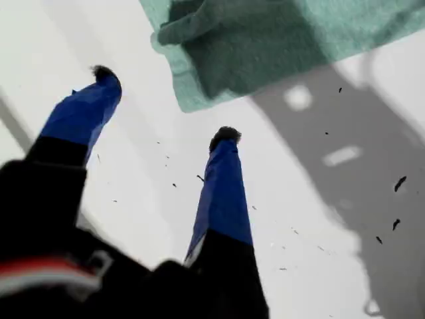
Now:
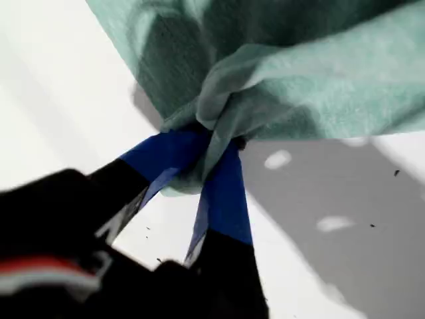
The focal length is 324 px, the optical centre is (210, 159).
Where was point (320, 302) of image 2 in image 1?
[308, 216]
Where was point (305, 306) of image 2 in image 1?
[297, 222]
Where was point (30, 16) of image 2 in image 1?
out of view
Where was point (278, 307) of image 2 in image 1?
[275, 226]
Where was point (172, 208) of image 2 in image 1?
[195, 139]
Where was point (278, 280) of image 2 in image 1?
[276, 198]
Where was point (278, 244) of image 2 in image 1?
[277, 164]
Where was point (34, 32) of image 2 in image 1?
out of view
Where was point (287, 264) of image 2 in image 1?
[283, 182]
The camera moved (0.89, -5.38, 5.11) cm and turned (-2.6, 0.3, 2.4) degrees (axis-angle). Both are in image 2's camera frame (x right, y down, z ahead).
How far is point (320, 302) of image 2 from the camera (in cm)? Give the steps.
In image 1: (308, 216)
Lens distortion: small
Without the rotation = (308, 216) rotated by (2.6, -0.3, -2.4) degrees = (307, 197)
Disparity in y = 197 - 302 = -105 px
Pixels from centre = 197 - 159 = 38 px
Depth = (focal length × move down - pixels from centre × move ahead) / disparity = (324 × (-5.38) - 38 × 5.11) / (-105) = (-1743.12 - 194.18) / (-105) = -1937.3 / (-105) = 18.5 cm
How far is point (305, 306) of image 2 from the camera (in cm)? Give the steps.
In image 1: (297, 222)
Lens distortion: small
Without the rotation = (297, 222) rotated by (2.6, -0.3, -2.4) degrees = (297, 203)
Disparity in y = 203 - 306 = -103 px
Pixels from centre = 203 - 159 = 44 px
Depth = (focal length × move down - pixels from centre × move ahead) / disparity = (324 × (-5.38) - 44 × 5.11) / (-103) = (-1743.12 - 224.84) / (-103) = -1967.96 / (-103) = 19.1 cm
